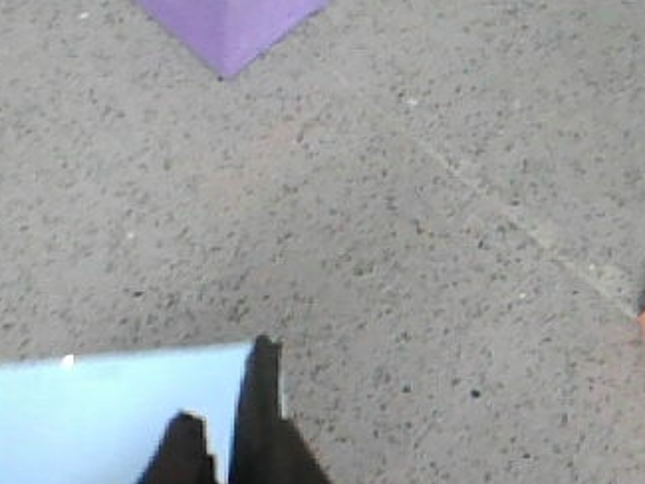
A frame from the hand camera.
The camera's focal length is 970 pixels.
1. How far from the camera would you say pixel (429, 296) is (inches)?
About 13.6 in from the camera.
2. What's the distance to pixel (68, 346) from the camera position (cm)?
It's about 32.0 cm away.
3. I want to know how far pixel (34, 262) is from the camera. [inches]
It's about 13.1 in away.
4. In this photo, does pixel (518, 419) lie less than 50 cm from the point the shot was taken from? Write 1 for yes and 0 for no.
1
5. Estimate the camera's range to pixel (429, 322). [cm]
About 34.1 cm from the camera.
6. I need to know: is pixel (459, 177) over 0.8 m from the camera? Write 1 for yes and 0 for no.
0
